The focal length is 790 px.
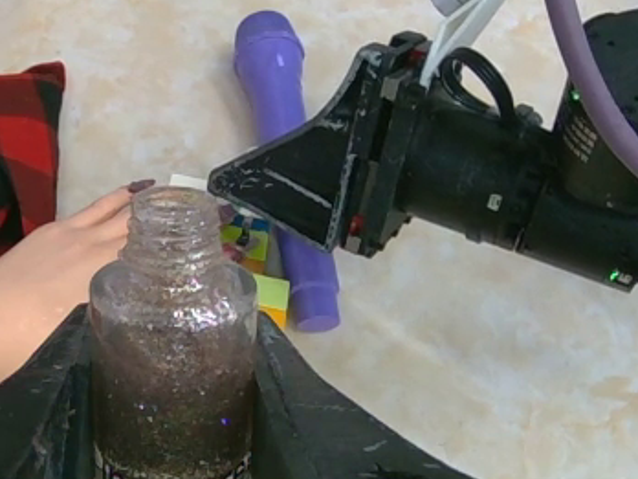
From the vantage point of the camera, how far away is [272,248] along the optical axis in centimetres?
49.7

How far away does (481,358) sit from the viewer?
50.1cm

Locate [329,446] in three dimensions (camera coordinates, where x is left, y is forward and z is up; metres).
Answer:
(-0.001, 0.086, -0.022)

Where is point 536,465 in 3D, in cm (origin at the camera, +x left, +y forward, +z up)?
(-11.8, 47.2, -12.6)

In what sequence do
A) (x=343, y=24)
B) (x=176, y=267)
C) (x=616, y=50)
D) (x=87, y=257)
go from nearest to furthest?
(x=176, y=267) < (x=616, y=50) < (x=87, y=257) < (x=343, y=24)

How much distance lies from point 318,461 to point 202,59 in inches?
20.69

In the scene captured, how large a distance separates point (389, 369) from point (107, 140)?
23.3 cm

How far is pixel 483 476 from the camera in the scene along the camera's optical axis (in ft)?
1.506

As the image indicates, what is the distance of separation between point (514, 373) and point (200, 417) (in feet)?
1.371

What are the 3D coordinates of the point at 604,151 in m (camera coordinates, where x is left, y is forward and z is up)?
(-0.098, 0.300, 0.031)

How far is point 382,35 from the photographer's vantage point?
637 millimetres

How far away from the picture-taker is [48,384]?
9.9cm

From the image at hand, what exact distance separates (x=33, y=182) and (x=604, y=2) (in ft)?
1.720

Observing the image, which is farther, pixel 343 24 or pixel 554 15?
pixel 343 24

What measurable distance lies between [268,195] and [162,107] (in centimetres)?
17.2

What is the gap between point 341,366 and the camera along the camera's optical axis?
0.472 m

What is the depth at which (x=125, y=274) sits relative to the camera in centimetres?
10.3

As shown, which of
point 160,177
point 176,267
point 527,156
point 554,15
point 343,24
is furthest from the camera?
point 343,24

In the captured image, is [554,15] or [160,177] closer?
[554,15]

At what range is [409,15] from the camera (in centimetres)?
65.8

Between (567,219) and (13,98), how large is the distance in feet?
1.050

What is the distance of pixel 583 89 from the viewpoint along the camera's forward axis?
0.233 meters

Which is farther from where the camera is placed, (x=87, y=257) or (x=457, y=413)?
(x=457, y=413)
